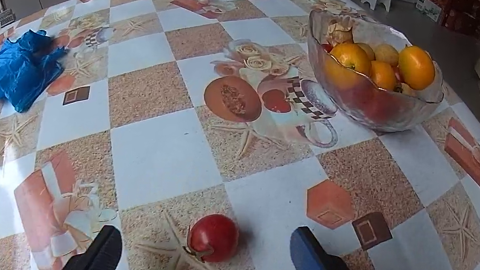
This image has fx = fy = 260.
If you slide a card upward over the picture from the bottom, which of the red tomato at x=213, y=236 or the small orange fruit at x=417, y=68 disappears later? the small orange fruit
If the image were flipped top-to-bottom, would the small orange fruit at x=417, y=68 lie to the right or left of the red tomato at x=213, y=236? right
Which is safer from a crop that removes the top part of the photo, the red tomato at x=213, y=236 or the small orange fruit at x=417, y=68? the red tomato
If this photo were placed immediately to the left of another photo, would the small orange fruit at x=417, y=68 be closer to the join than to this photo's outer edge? yes
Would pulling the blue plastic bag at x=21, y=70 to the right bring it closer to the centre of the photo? yes
